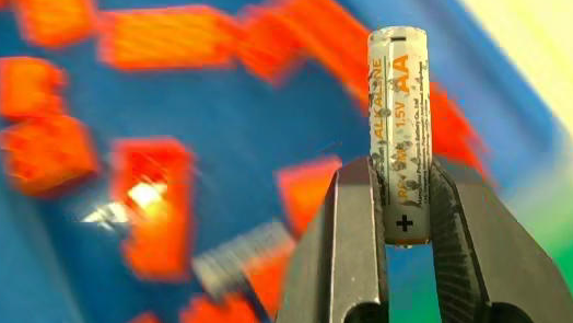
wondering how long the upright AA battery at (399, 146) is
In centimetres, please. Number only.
5.1
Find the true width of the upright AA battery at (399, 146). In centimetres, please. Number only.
1.4
